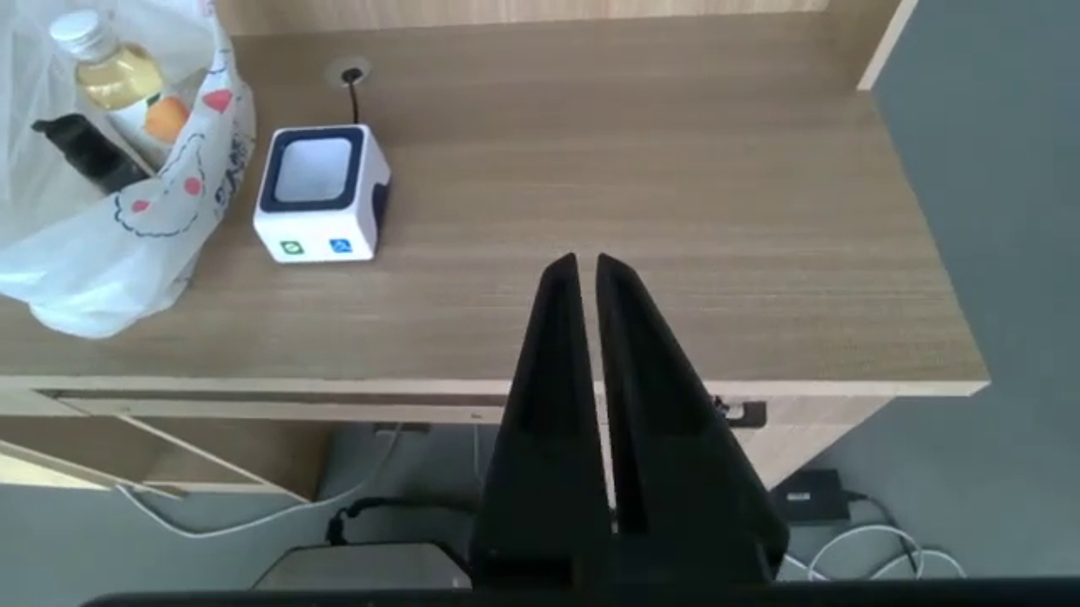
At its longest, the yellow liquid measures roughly 5.6 cm.
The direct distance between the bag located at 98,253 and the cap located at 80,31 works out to 18.6 cm.
